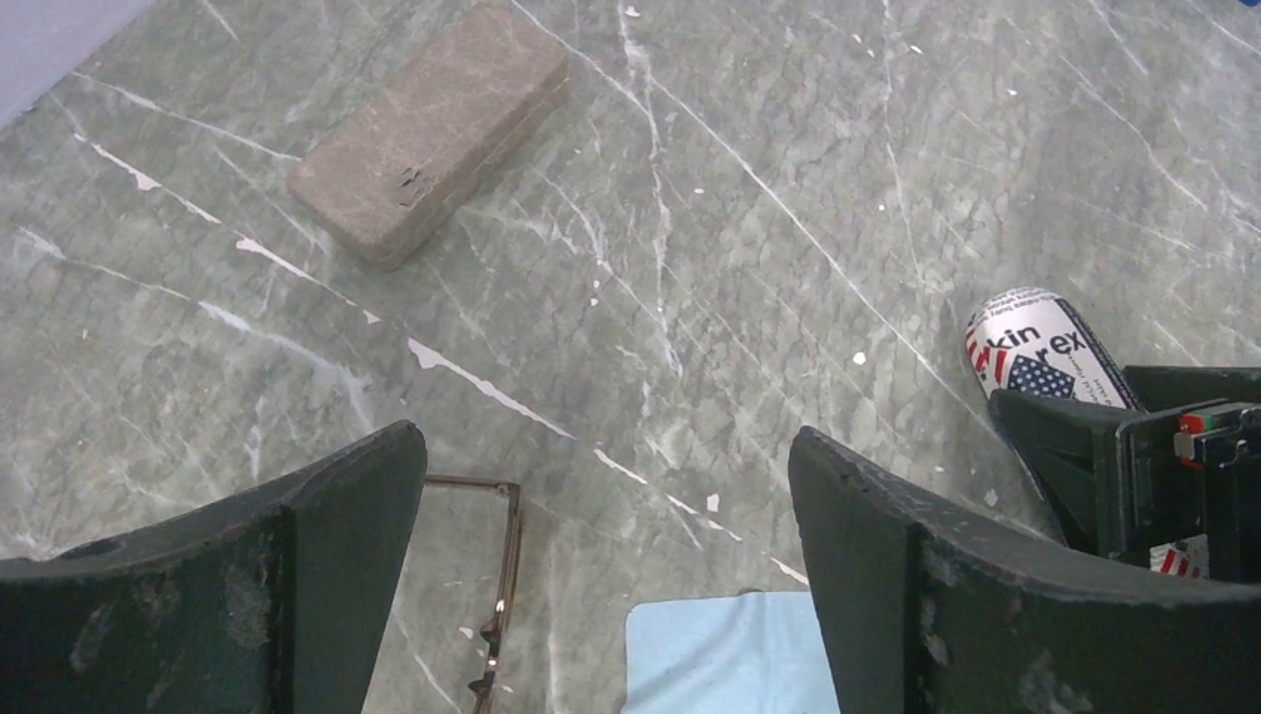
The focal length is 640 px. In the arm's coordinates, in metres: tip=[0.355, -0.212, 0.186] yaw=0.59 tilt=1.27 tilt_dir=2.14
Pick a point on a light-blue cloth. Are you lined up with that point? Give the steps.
Light-blue cloth: pixel (724, 653)
Where the gripper would land if lowered vertically: (596, 531)
Gap right in the image ≈ 0.060 m
Gap up in the image ≈ -0.053 m
Image right, in the arm's axes = (cos(yaw), sin(yaw)) = (cos(0.59), sin(0.59)) = (0.831, 0.556)
Image up, in the arm's axes = (-sin(yaw), cos(yaw)) = (-0.556, 0.831)
Move = gap right * image right + gap up * image up = 0.060 * (0.831, 0.556) + (-0.053) * (-0.556, 0.831) = (0.079, -0.011) m
Target = tip + move = (0.355, -0.212) + (0.079, -0.011) = (0.434, -0.223) m
Length of the move = sqrt(0.079^2 + (-0.011)^2) = 0.080 m
Lined up (within 0.02 m)? 0.080 >= 0.02, so no
